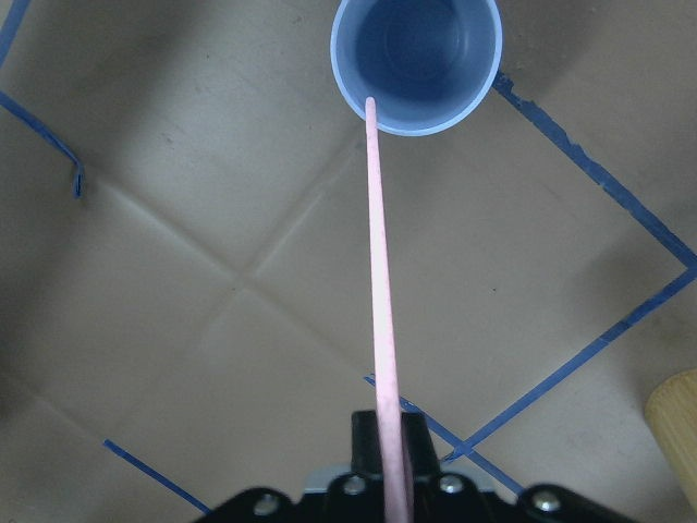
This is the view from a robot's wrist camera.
Assess if the spot at x=278, y=427 is at a larger distance from the camera than the spot at x=277, y=39. -> yes
What's the camera's distance to the spot at x=478, y=161, in centimeters? No need to be exact. -> Its depth is about 35 cm.
How far into the scene is the spot at x=144, y=147, counting from the camera, in centimeters? No need to be exact. -> The spot at x=144, y=147 sits about 38 cm away.
What's the spatial distance between the spot at x=147, y=41 and the spot at x=623, y=269, in centimeters? No need to be exact. -> My estimate is 38 cm.
